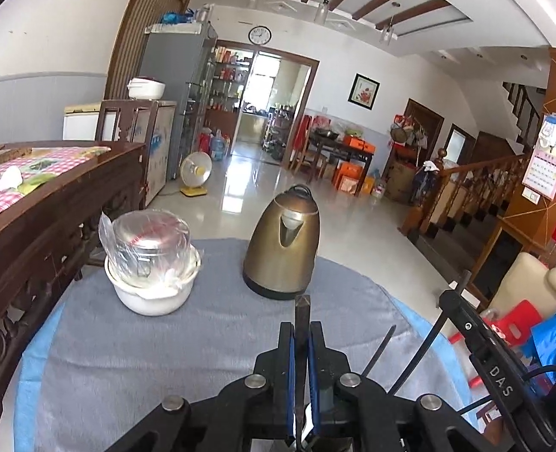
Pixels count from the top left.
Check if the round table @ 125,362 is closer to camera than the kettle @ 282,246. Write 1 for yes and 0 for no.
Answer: 1
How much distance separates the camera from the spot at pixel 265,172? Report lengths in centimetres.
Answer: Around 388.6 centimetres
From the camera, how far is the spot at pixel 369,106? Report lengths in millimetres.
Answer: Around 4137 millimetres
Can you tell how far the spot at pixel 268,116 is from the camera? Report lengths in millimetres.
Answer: Around 4379 millimetres
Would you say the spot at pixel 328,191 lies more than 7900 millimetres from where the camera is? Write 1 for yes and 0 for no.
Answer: 0
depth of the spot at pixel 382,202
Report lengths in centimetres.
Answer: Around 425.8 centimetres
